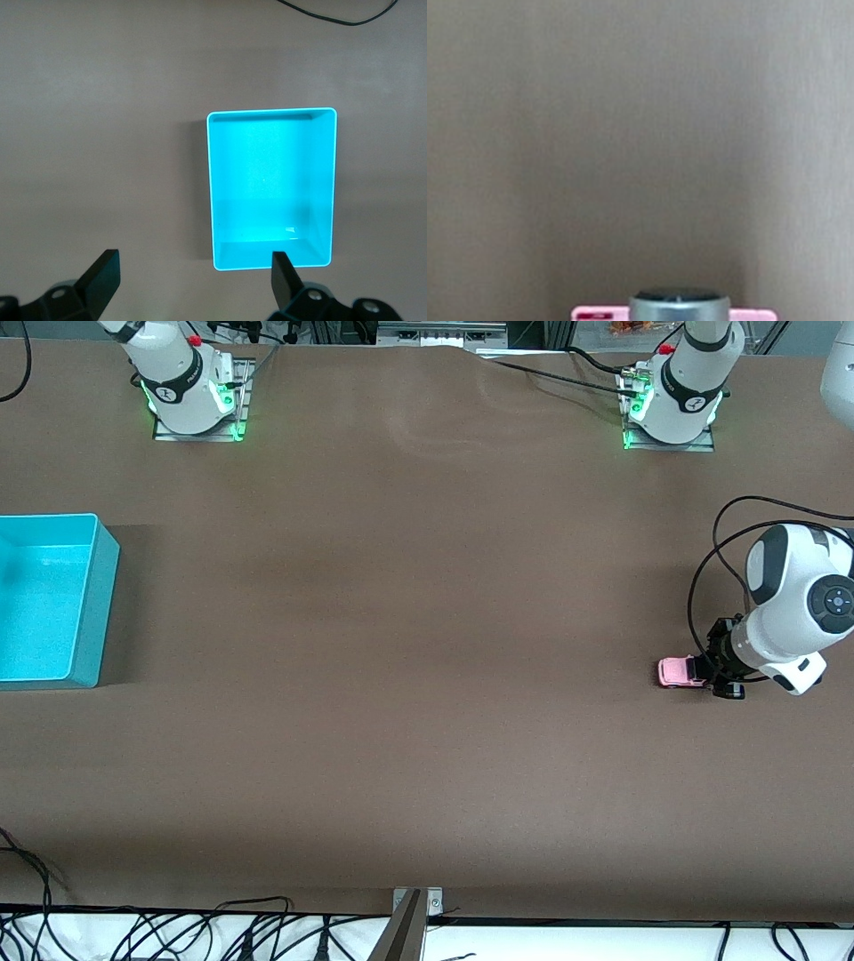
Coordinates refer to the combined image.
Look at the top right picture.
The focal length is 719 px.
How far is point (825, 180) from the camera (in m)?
0.189
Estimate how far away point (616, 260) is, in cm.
19.4
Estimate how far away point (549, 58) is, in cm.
19.0
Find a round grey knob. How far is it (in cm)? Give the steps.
Location: (679, 312)
Endpoints: (631, 313), (729, 313)
Span in the image = 729 − 631 = 98 px
Real span ≈ 1.9 cm
Distance from the camera = focal length × real span ÷ span in the image = 719 × 1.9 ÷ 98 = 13.9 cm
